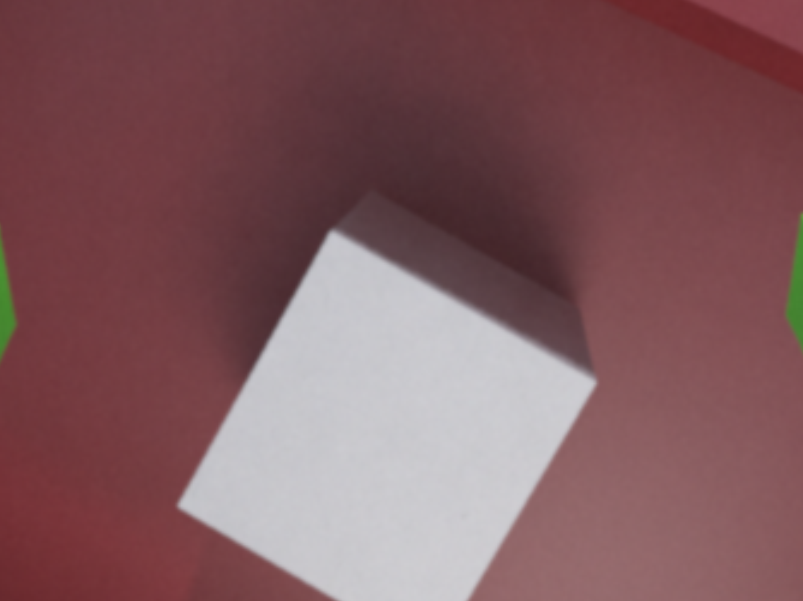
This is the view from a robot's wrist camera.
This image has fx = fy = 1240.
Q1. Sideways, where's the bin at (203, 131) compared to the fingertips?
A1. left: 3.8 cm

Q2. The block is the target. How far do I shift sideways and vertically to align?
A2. left: 0.0 cm, down: 5.4 cm

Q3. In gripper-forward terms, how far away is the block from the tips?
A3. roughly 4.1 cm

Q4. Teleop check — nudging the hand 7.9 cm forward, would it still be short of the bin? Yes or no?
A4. yes

